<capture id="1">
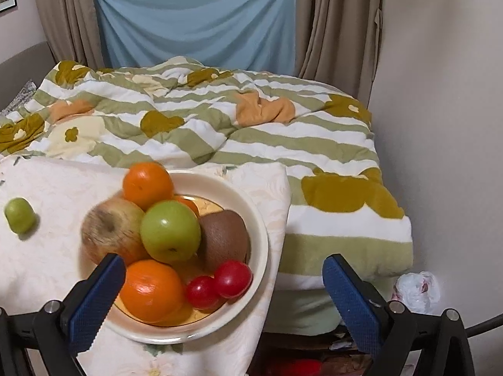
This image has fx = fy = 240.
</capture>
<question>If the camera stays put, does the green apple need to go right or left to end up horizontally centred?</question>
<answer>Right.</answer>
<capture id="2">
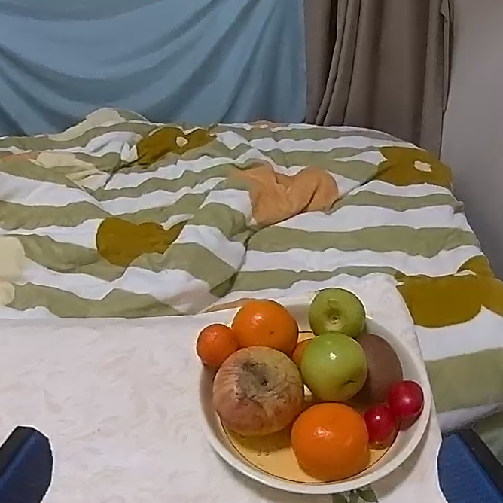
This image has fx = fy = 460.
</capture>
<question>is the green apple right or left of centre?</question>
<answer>Right.</answer>
